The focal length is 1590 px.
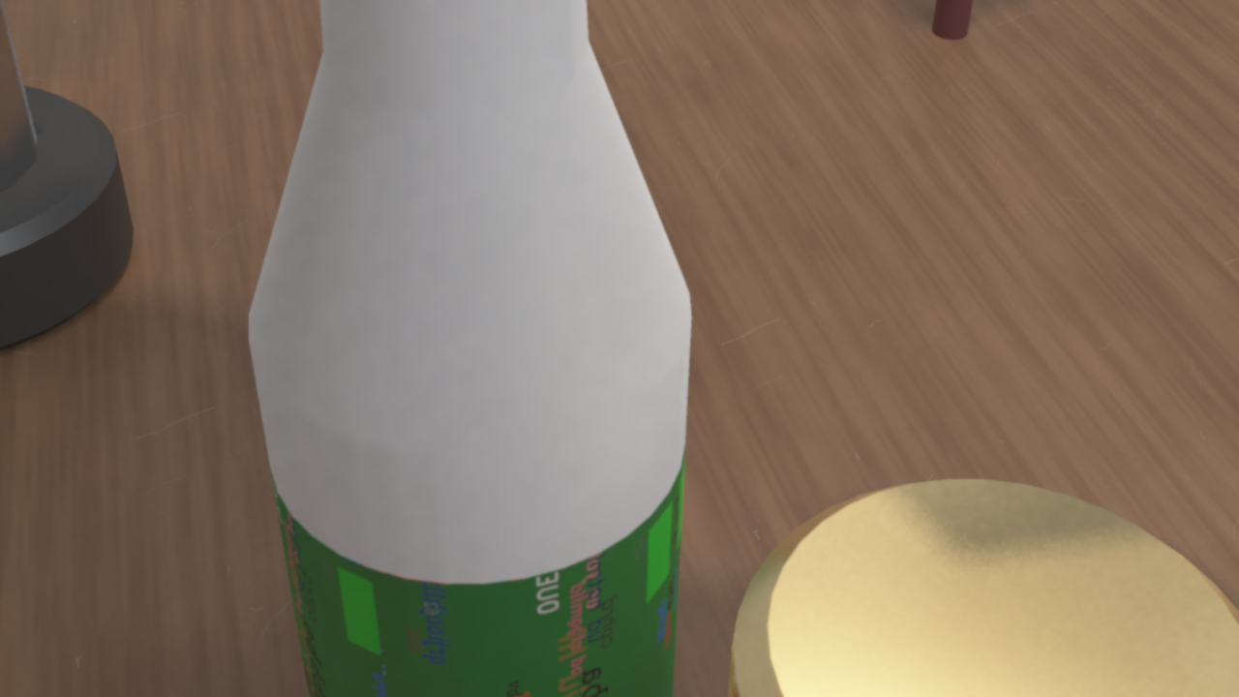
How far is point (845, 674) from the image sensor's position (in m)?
0.19

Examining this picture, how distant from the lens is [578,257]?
0.627 ft

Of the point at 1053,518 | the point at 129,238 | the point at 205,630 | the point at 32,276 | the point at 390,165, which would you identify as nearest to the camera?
the point at 390,165

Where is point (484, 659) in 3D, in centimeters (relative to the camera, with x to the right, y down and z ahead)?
(-1.8, 4.2, 21.7)

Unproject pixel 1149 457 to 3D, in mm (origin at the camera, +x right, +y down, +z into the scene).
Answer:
(133, 27, 400)

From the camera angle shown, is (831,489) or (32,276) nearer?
(831,489)

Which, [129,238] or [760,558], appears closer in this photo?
[760,558]

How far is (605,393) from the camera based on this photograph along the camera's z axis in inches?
7.79

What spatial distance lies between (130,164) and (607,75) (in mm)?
162

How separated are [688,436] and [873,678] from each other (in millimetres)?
218

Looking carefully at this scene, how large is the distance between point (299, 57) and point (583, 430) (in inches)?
15.49

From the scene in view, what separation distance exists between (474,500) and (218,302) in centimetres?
26.7

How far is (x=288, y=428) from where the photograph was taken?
0.670 feet

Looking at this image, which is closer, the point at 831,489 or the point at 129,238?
the point at 831,489

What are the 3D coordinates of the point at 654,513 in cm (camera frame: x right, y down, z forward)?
(0.5, 2.3, 21.9)

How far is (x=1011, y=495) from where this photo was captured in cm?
21.2

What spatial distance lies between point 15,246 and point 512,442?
0.26m

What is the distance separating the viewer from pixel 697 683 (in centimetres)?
34.1

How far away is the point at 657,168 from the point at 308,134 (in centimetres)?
31.6

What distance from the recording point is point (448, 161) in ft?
0.60

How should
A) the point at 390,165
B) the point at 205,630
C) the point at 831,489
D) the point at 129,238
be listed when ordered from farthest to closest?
the point at 129,238, the point at 831,489, the point at 205,630, the point at 390,165

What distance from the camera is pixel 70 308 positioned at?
43.2cm

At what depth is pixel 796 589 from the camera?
19.8 centimetres
